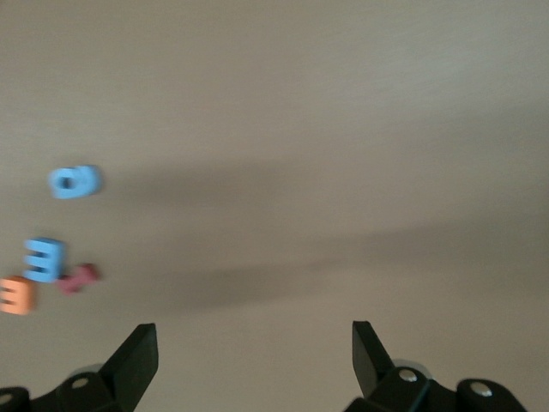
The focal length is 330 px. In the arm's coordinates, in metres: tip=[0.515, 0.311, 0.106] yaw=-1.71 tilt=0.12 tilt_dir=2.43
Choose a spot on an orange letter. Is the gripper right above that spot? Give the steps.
Orange letter: at (18, 289)
Going straight down, the gripper lands at: (270, 251)
Error right in the picture ≈ -0.216 m
Error up in the picture ≈ -0.032 m
Picture right, in the arm's axes = (cos(yaw), sin(yaw)) = (cos(-1.71), sin(-1.71)) = (-0.139, -0.990)
Picture up, in the arm's axes = (-sin(yaw), cos(yaw)) = (0.990, -0.139)
Move = error right × picture right + error up × picture up = -0.216 × (-0.139, -0.990) + (-0.032) × (0.990, -0.139) = (-0.002, 0.218) m
Target = tip + move = (0.515, 0.311) + (-0.002, 0.218) = (0.513, 0.529) m
Length of the move = √((-0.002)² + 0.218²) = 0.218 m
Lined up (within 0.02 m)? 0.218 ≥ 0.02, so no
